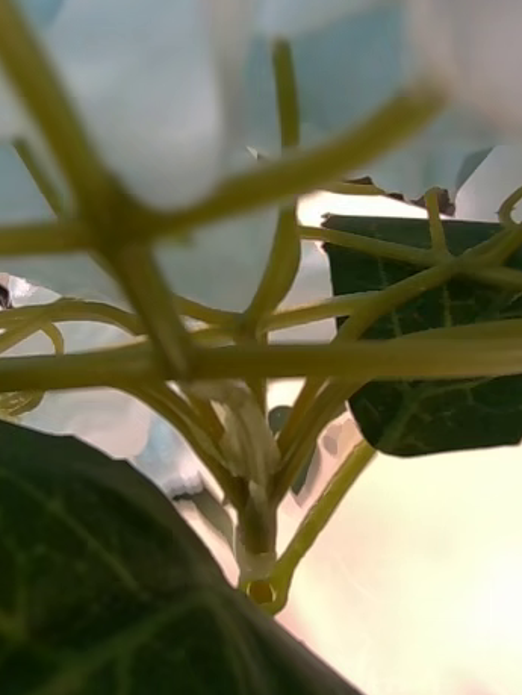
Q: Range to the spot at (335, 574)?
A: Around 0.418 metres
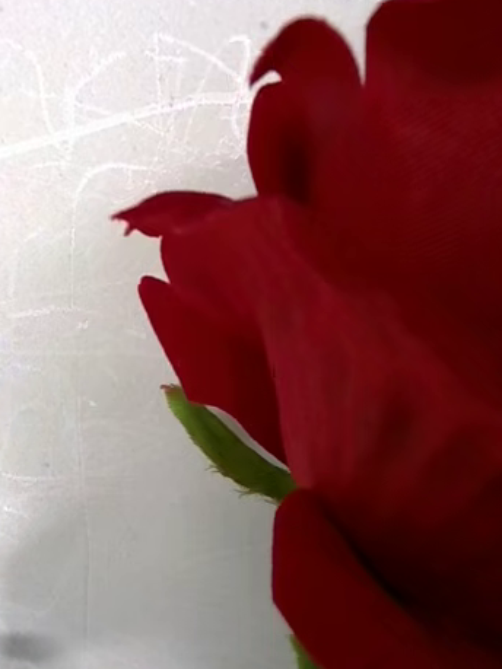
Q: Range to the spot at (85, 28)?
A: Around 0.100 metres
